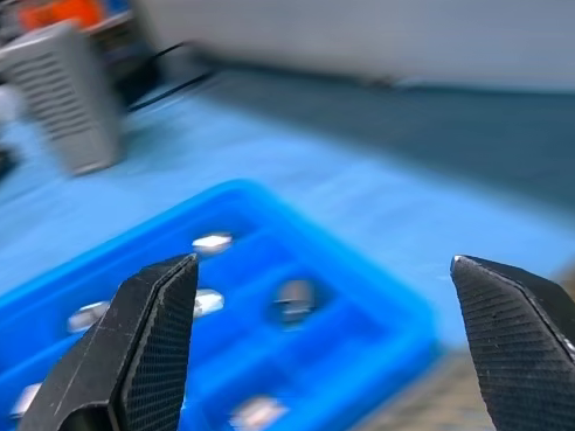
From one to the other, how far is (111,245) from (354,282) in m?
0.18

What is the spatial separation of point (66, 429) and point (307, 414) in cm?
15.6

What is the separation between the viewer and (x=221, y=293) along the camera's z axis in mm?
308

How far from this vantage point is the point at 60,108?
57.1 cm

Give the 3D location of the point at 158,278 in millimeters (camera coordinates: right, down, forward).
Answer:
(-24, 12, 83)

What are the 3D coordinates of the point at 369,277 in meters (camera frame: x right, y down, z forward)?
(0.045, 0.034, 0.251)

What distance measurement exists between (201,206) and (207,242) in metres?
0.03

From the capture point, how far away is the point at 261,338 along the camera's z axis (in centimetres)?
27.6

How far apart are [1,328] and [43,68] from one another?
0.36m

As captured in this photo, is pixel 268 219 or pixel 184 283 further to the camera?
pixel 268 219

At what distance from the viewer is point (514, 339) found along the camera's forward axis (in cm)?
7.9

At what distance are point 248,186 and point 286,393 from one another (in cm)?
17.5

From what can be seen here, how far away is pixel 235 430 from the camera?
0.745ft

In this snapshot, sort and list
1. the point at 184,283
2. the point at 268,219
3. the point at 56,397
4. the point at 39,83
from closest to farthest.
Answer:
1. the point at 56,397
2. the point at 184,283
3. the point at 268,219
4. the point at 39,83

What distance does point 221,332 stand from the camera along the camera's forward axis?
284 millimetres

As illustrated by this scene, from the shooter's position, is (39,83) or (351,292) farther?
(39,83)

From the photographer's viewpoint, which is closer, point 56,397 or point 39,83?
point 56,397

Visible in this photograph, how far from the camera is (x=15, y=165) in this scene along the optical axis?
29.54 inches

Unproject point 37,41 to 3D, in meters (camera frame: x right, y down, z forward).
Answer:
(-0.292, -0.204, 0.527)

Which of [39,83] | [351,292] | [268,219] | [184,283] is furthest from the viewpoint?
[39,83]

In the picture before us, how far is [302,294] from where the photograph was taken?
0.29 metres

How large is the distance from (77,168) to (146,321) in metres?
0.62

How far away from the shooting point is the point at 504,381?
0.270ft
